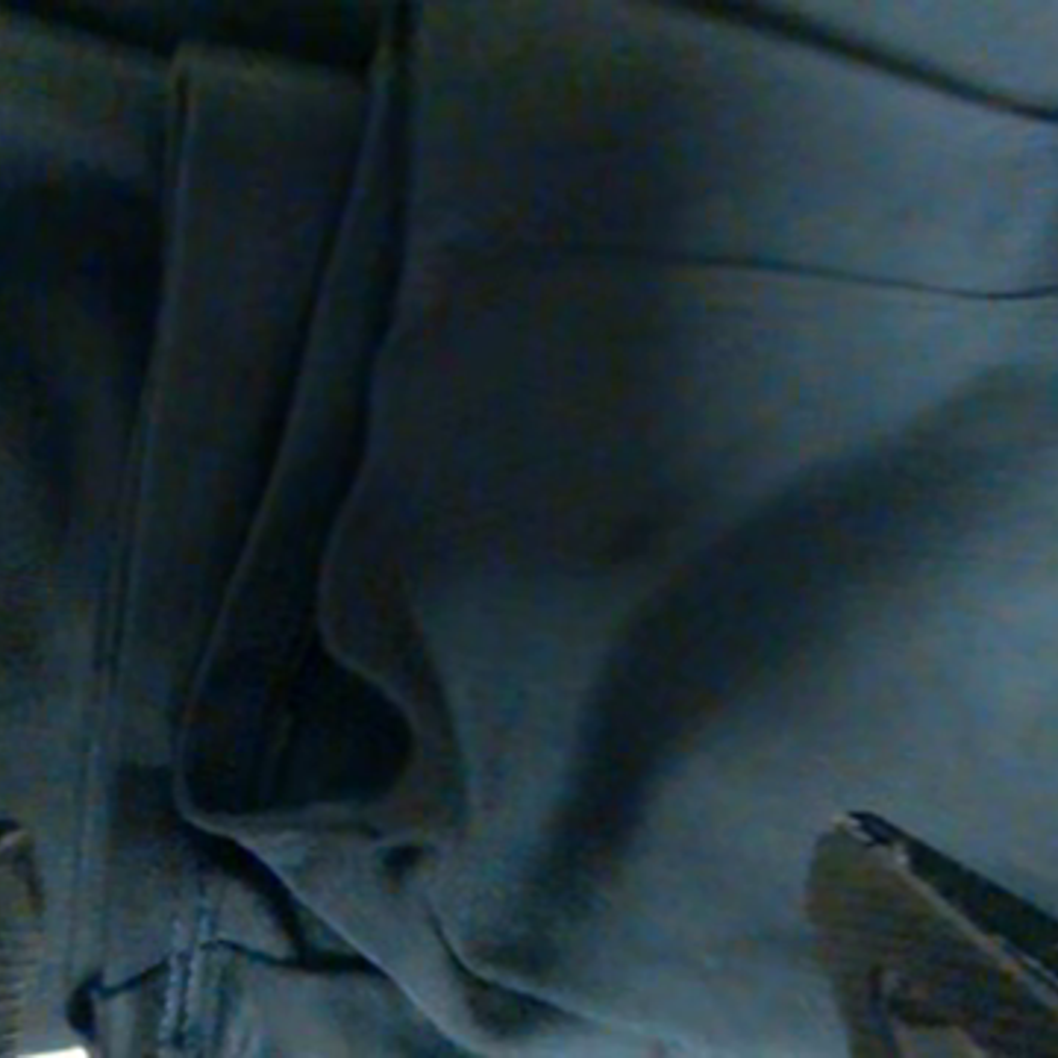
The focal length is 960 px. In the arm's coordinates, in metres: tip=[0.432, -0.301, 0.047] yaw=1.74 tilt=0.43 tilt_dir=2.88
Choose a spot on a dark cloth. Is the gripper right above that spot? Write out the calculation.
Dark cloth: at (412, 459)
Spot straight below the gripper: (364, 735)
Offset right in the image: about 0.007 m
Offset up in the image: about 0.040 m
Image right, in the arm's axes = (cos(yaw), sin(yaw)) = (cos(1.74), sin(1.74)) = (-0.168, 0.986)
Image up, in the arm's axes = (-sin(yaw), cos(yaw)) = (-0.986, -0.168)
Move = offset right * image right + offset up * image up = 0.007 * (-0.168, 0.986) + 0.040 * (-0.986, -0.168) = (-0.041, 0.000) m
New position = tip + move = (0.432, -0.301) + (-0.041, 0.000) = (0.391, -0.301) m
Distance to move = sqrt((-0.041)^2 + 0.000^2) = 0.041 m
Lined up (within 0.02 m)? 0.041 >= 0.02, so no
